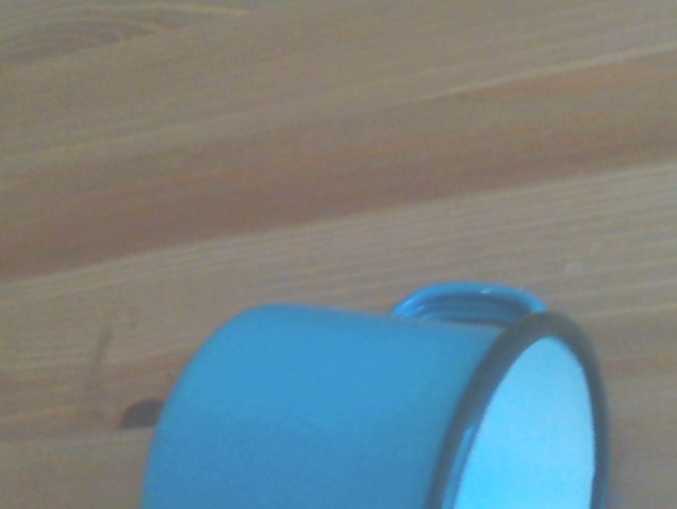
**Question:** the depth at the spot at (642, 280)? Measure in cm. Just the number.
**Answer:** 31.3

**Question:** For this image, determine the depth of the spot at (58, 206). Measure in cm. Just the number.
**Answer:** 40.8

**Question:** Work out how far the spot at (220, 486) is from the camera's viewpoint. Measure in cm. Just the number.
**Answer:** 25.0

**Question:** What distance is there between the spot at (220, 486) and the spot at (125, 456)? Measure in cm. Just the number.
**Answer:** 11.9

**Question:** The spot at (278, 335) vs the spot at (555, 305): is the first one nearer the camera?
**Answer:** yes

**Question:** Estimate the camera's range to the spot at (125, 456). Measure in cm. Just the number.
**Answer:** 36.2

**Question:** How much distance separates the camera from the spot at (187, 313)? Measure in cm. Just the number.
**Answer:** 37.1

